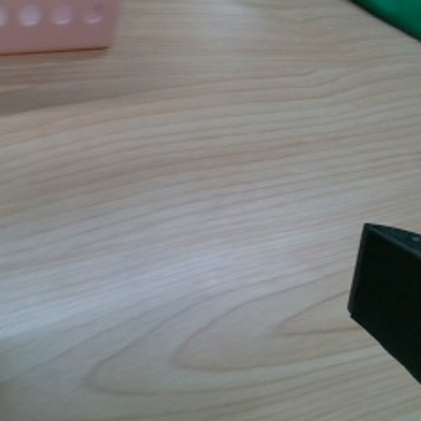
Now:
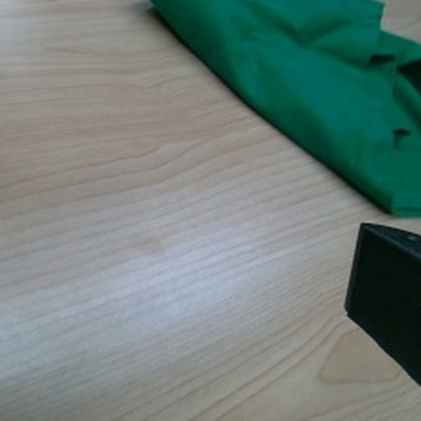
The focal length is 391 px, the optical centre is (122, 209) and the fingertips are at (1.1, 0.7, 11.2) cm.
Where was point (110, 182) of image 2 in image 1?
[277, 92]
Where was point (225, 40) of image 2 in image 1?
out of view
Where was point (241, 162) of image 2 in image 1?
[395, 90]
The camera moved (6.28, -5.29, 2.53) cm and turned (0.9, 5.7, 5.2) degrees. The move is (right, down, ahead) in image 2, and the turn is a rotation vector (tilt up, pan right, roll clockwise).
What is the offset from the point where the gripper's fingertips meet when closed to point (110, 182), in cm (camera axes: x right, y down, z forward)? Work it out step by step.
Match in image 1: (277, 92)
Lens distortion: small
Without the rotation = (277, 92) rotated by (-0.9, -5.7, -5.2) degrees = (223, 91)
Disparity in x = 223 - 110 = 113 px
Pixels from centre = 223 - 122 = 101 px
Depth = (focal length * move right - pixels from centre * move ahead) / disparity = (391 * 6.28 - 101 * 2.53) / 113 = (2455.48 - 255.53) / 113 = 2199.95 / 113 = 19.5 cm
Right of the camera = (x - centre x) * depth / focal length = (110 - 122) * 19.5 / 391 = -0.6 cm
Down from the camera = (y - centre y) * depth / focal length = (182 - 209) * 19.5 / 391 = -1.3 cm
From the fingertips = (right, down, depth) - fingertips = (-0.6, -1.3, 19.5) - (1.1, 0.7, 11.2) = (-1.7, -2.0, 8.3) cm
Between the fingers? no
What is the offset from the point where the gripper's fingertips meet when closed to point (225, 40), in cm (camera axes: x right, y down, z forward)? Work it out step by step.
Match in image 1: out of view, so can't triangulate
Estimated depth ≈ 25.3 cm
Right of the camera = (x - centre x) * depth / focal length = (225 - 122) * 25.3 / 391 = 6.7 cm
Down from the camera = (y - centre y) * depth / focal length = (40 - 209) * 25.3 / 391 = -10.9 cm
From the fingertips = (right, down, depth) - fingertips = (6.7, -10.9, 25.3) - (1.1, 0.7, 11.2) = (5.6, -11.6, 14.1) cm
Between the fingers? no
